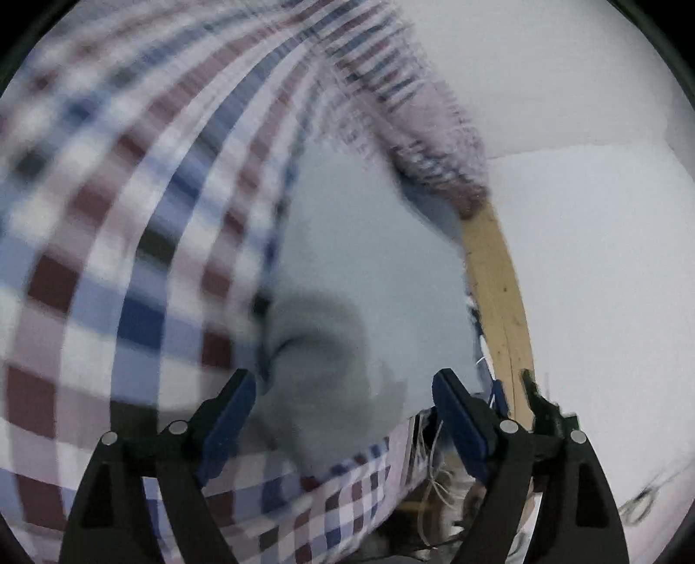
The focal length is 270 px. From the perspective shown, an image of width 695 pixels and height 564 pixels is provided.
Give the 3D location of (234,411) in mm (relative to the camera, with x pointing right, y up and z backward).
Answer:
(-40, -42, -87)

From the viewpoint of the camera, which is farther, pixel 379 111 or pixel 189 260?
pixel 379 111

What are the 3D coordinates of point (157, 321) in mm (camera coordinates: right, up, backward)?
(-92, -11, -108)

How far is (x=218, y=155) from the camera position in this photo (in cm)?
16.0

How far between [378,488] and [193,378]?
0.298 metres

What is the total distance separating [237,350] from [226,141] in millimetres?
157

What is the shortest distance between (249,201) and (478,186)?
0.982 metres

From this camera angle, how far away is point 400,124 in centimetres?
63.5

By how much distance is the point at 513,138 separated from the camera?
1.048 metres

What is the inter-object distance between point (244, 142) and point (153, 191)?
0.106 meters

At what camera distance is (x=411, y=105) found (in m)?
0.572

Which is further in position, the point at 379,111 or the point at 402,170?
the point at 402,170

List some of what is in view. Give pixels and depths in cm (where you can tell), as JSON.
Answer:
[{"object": "plaid bed cover", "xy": [108, 242]}, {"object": "wooden bed rail", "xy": [499, 295], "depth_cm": 95.9}, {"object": "pale blue garment", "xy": [369, 269]}]

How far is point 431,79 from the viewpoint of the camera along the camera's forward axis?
55.1 centimetres

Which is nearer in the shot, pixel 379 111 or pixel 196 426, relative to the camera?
pixel 196 426

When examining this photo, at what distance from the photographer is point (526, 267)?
3.178 ft

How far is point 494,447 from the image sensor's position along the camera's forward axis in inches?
2.44

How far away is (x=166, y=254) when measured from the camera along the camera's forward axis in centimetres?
11.9
